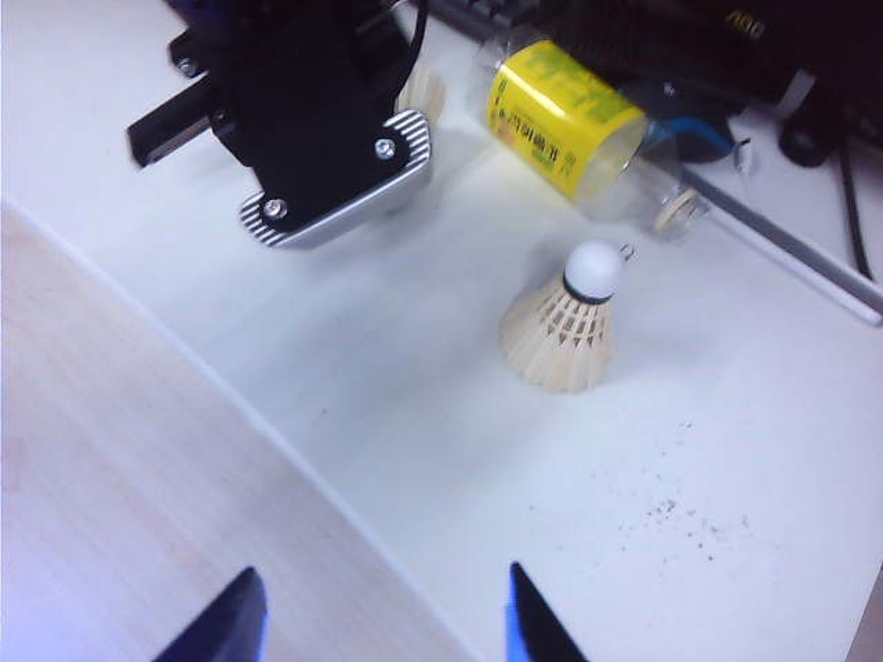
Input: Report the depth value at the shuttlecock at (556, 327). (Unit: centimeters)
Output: 31.0 centimeters
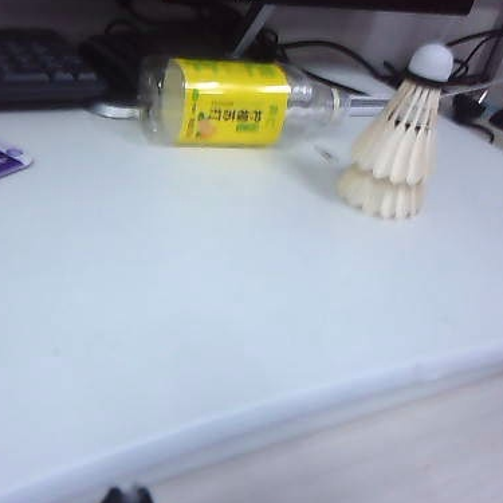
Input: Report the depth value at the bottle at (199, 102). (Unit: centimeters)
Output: 44.5 centimeters
